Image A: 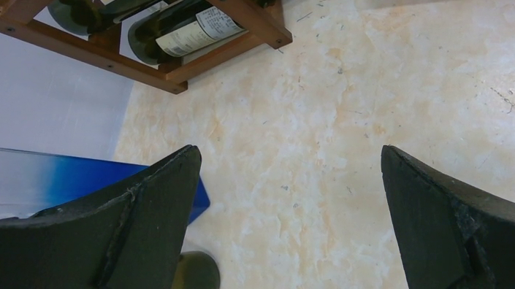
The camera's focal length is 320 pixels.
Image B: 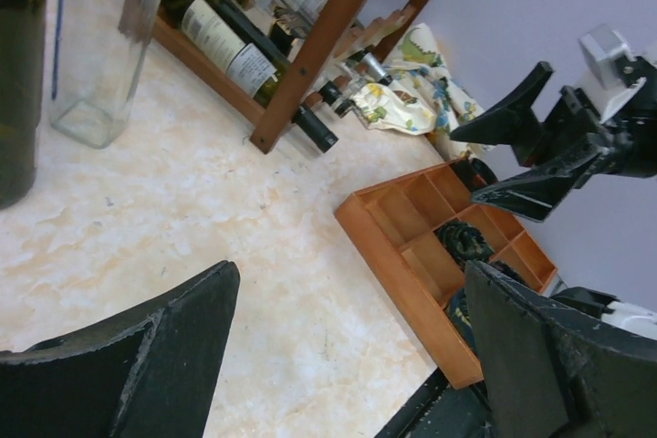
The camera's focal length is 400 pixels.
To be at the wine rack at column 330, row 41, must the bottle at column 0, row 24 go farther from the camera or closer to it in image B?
farther
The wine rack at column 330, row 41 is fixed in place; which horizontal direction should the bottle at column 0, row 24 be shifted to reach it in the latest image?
right
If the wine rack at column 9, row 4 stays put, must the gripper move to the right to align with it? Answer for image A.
nope
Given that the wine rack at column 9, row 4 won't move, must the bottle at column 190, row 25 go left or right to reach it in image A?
left
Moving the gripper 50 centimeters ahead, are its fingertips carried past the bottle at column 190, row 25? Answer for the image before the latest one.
yep
